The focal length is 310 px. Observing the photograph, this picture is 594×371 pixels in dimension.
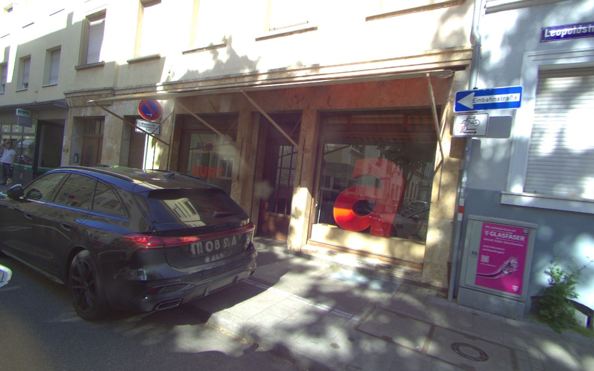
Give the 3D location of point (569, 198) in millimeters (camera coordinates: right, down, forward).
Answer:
(3604, 53, 4063)

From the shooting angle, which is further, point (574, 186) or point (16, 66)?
point (16, 66)

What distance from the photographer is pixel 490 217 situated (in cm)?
439

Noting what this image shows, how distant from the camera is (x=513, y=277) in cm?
395

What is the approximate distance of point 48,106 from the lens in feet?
36.8

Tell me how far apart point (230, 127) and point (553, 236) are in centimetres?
636

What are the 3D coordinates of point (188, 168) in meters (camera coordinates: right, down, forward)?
(-3.14, -0.71, 8.70)

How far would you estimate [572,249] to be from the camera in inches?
155

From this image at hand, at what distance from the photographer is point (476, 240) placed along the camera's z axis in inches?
164

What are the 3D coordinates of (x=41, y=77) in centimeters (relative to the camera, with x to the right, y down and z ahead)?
(-1047, -456, 1245)

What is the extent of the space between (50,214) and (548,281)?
623cm

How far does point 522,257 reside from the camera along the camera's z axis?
394 centimetres

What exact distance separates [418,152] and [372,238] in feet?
18.0

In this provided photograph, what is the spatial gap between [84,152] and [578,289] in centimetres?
1395

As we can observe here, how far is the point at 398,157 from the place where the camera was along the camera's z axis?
10280 mm

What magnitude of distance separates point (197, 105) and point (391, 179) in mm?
5118

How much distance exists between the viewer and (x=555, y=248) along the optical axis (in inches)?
158

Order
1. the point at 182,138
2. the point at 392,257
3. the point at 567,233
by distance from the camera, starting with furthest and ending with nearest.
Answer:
the point at 182,138
the point at 392,257
the point at 567,233

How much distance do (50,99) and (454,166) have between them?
14.4m

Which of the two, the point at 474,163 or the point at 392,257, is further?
the point at 392,257

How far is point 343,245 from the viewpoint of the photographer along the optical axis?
594 cm

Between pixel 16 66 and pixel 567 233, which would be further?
pixel 16 66

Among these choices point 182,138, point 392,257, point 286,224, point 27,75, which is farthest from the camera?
point 27,75
